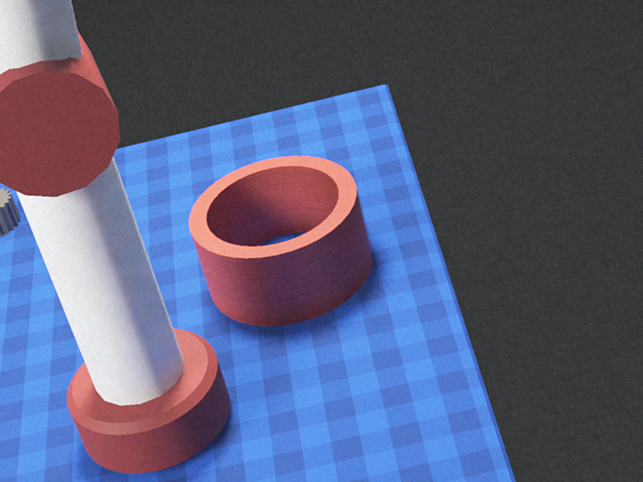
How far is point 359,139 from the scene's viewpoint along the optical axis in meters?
0.929

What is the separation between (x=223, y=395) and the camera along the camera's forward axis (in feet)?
2.397

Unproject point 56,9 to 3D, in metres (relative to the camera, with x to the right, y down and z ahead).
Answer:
(-0.110, -0.096, 0.596)

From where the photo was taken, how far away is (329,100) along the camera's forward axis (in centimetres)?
97.6

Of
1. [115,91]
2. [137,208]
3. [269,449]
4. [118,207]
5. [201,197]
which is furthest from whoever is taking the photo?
[115,91]

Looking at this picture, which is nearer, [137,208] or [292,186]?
[292,186]

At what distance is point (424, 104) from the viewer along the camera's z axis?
2.432 m

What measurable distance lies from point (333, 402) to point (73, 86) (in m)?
0.227

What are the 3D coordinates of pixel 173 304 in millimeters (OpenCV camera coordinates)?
(-85, 37, 827)

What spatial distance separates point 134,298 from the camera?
678 millimetres

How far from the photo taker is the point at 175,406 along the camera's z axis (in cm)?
70.2

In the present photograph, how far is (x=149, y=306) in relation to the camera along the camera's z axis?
68.8 centimetres

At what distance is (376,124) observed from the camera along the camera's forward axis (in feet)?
3.079

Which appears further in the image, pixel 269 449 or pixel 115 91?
pixel 115 91

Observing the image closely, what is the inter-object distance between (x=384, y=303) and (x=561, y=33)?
71.98 inches

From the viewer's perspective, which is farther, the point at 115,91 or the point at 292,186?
the point at 115,91

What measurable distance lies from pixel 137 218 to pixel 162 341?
22.0 centimetres

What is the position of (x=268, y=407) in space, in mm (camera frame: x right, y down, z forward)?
(-27, 86, 740)

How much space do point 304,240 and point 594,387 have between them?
111.2 centimetres

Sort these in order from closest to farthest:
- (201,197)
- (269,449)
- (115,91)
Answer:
(269,449) < (201,197) < (115,91)

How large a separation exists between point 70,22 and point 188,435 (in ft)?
0.715

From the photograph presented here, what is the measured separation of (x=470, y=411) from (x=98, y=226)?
0.205 metres

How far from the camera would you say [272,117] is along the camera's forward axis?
97.3 cm
